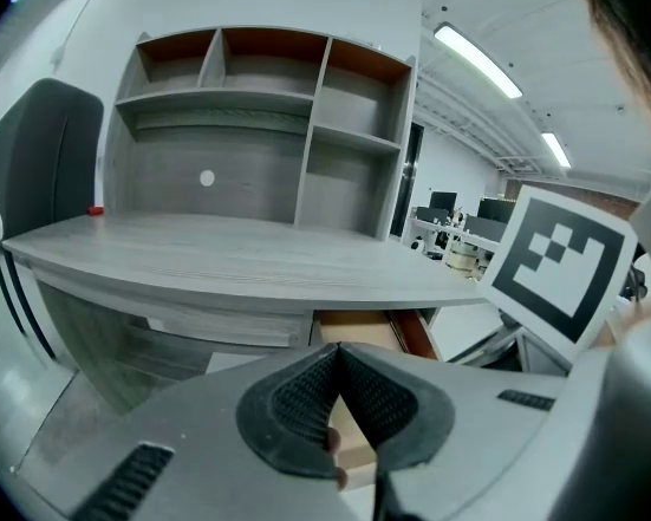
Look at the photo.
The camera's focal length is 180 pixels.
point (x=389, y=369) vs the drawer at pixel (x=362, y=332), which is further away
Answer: the drawer at pixel (x=362, y=332)
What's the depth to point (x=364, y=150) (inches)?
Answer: approx. 19.6 in
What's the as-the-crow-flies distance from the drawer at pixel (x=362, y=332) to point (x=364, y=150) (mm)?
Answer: approx. 515 mm
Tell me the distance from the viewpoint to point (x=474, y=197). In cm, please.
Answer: approx. 326.9 cm
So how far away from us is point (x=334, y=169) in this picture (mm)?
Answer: approx. 528 mm
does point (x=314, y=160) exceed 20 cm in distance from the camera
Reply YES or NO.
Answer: YES
